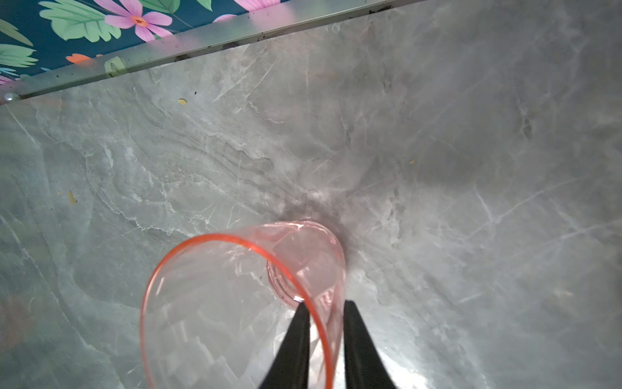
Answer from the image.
**Question:** how far away is the spot at pixel (430, 152) from the spot at pixel (208, 208)
a. 14.9 inches
b. 7.3 inches
**Answer:** b.

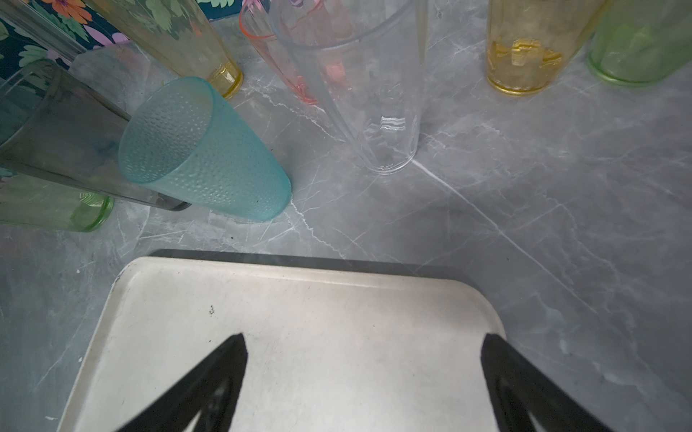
**Question:** how far away is the spot at pixel (206, 199) from the spot at pixel (495, 243)
a. 8.8 inches
b. 3.2 inches
c. 1.9 inches
d. 5.3 inches
**Answer:** a.

